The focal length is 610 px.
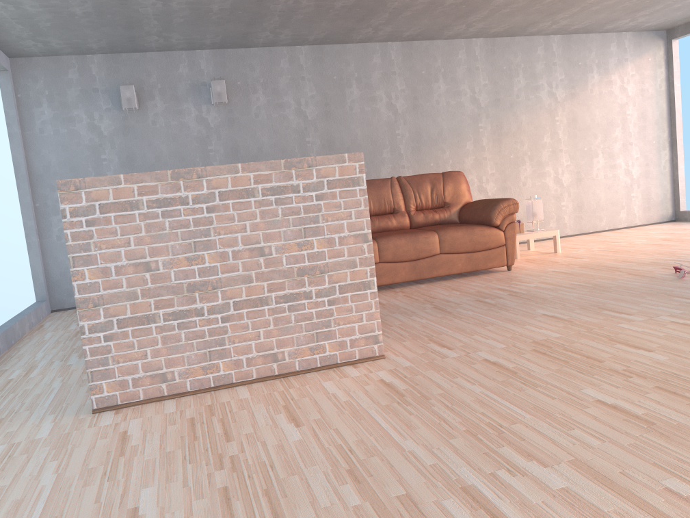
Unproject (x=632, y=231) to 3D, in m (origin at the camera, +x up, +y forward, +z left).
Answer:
(0.34, 7.46, -3.54)

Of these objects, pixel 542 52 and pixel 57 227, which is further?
pixel 542 52

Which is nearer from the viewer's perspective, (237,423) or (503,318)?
(237,423)

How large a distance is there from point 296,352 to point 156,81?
422 cm

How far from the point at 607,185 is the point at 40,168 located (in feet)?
21.6

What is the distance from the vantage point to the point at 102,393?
9.06 ft

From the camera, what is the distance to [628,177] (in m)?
7.81

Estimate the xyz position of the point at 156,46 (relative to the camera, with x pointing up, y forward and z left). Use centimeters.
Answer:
(208, 595, 184)

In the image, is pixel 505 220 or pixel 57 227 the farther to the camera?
pixel 57 227

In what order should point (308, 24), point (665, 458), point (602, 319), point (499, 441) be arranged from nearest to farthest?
1. point (665, 458)
2. point (499, 441)
3. point (602, 319)
4. point (308, 24)

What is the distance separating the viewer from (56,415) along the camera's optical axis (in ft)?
9.15

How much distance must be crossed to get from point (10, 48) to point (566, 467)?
228 inches

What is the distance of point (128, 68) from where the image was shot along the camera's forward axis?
607cm

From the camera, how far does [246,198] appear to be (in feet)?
9.43

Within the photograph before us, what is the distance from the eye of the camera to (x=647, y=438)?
1.91 meters

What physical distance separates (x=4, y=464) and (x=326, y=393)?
4.18 ft

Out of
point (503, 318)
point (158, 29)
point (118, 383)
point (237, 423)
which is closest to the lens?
point (237, 423)

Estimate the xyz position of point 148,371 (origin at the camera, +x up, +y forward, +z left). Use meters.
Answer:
(-0.52, 2.81, 0.91)

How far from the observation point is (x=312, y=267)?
299 cm

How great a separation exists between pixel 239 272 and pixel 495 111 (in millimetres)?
5227

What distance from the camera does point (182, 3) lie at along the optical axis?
476 centimetres

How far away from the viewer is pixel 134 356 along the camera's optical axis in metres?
2.79

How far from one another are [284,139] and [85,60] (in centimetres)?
210
